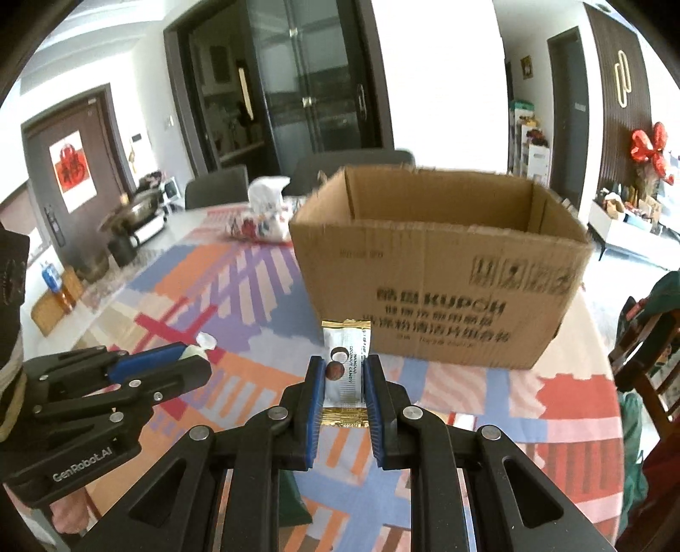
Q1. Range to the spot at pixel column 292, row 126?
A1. about 1385 mm

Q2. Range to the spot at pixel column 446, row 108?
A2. about 973 mm

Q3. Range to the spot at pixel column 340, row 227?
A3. about 176 mm

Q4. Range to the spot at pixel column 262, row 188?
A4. about 502 mm

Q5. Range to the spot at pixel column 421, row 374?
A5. about 240 mm

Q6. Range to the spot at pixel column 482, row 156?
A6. about 1067 mm

